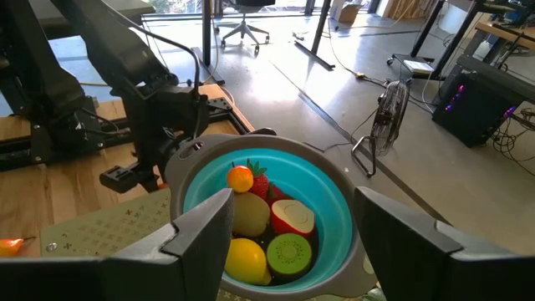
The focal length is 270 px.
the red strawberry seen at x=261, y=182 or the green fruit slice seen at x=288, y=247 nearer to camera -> The green fruit slice.
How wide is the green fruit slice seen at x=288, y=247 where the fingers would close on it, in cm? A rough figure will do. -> 5 cm.
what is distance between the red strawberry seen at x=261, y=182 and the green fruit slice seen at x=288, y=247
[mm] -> 85 mm.
